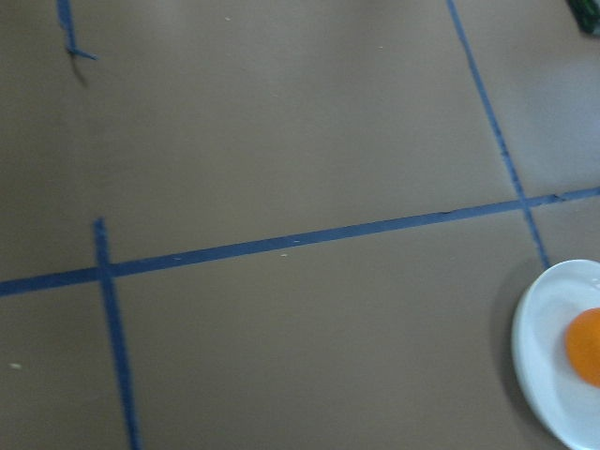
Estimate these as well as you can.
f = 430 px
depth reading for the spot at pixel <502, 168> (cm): 45.2
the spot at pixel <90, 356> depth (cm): 30.3
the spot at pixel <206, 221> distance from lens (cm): 35.0
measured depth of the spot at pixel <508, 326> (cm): 40.4
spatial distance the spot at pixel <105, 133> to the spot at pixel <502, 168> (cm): 38.0
